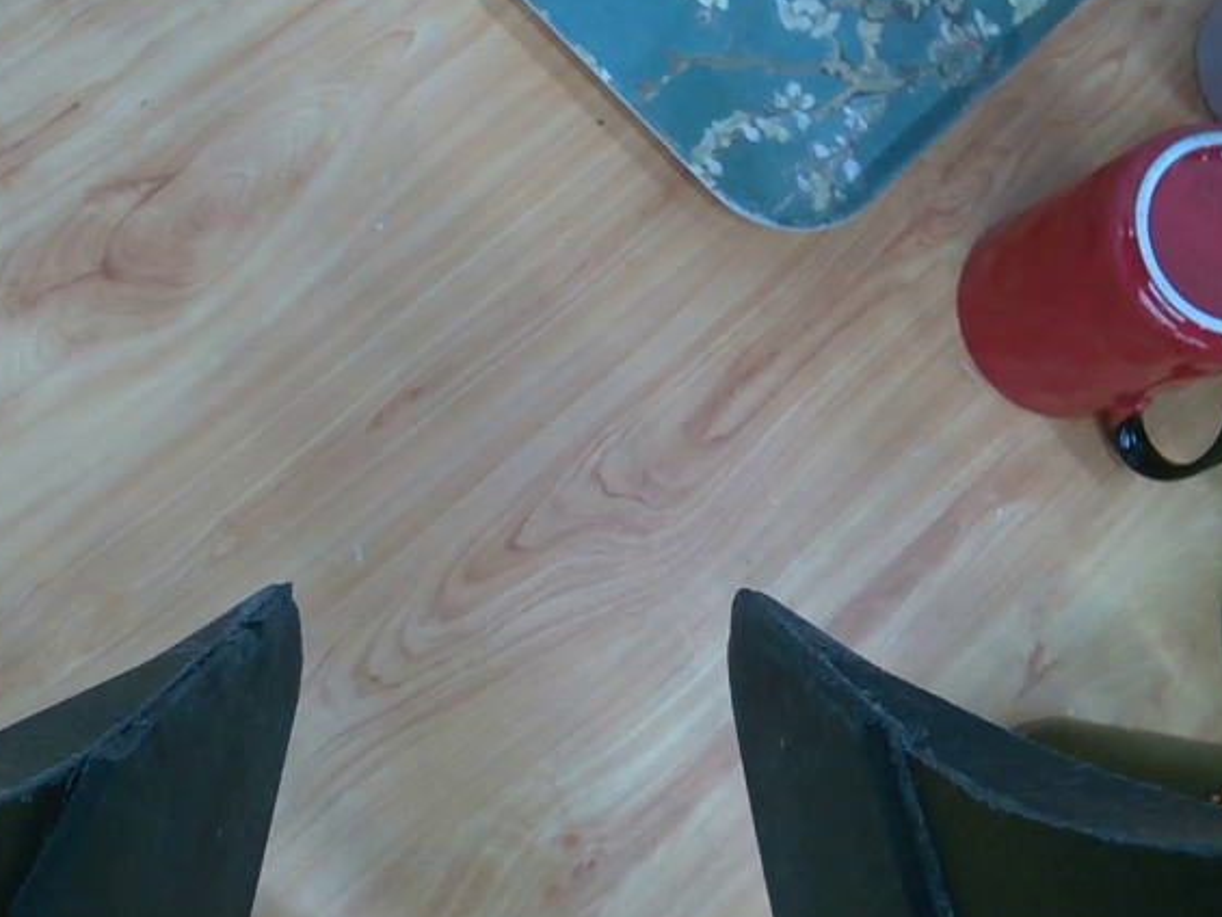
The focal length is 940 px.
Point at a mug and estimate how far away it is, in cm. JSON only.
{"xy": [1143, 286], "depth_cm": 29.6}
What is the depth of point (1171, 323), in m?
0.296
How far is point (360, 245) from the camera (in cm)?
35.5
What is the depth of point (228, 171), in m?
0.352
